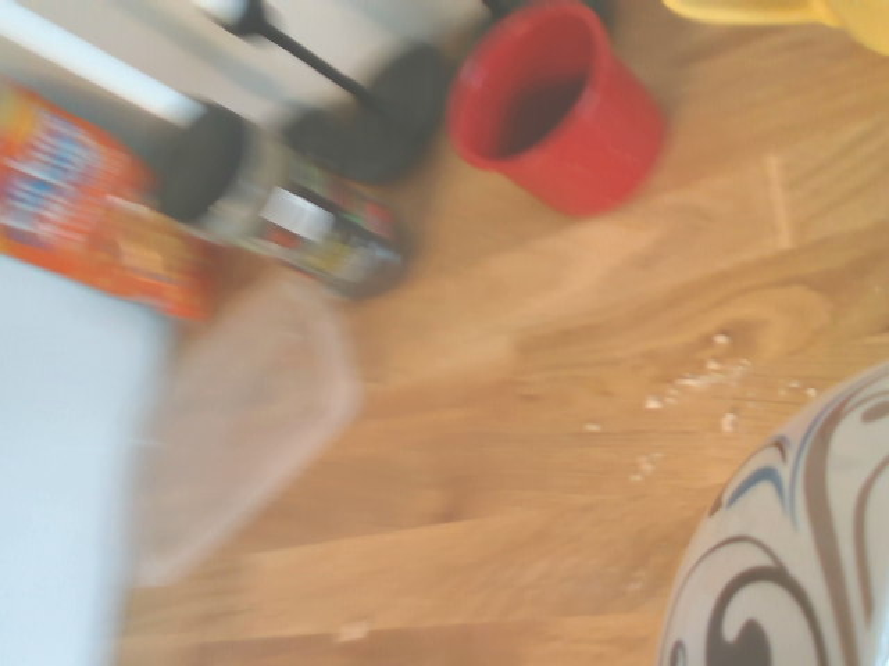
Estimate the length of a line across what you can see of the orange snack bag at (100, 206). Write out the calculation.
Physical size ≈ 10.2 cm
Endpoints: (74, 278), (122, 147)
Apparent size = √((122 − 74)² + (278 − 147)²) = 140 px
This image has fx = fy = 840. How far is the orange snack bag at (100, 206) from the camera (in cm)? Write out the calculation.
Distance = focal length × physical size / apparent size = 840 × 10.2 / 140 = 61.2 cm
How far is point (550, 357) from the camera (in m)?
0.425
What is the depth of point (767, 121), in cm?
39.0
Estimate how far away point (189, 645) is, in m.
0.523
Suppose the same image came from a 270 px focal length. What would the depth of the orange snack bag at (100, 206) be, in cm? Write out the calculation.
Distance = focal length × physical size / apparent size = 270 × 10.2 / 140 = 19.7 cm
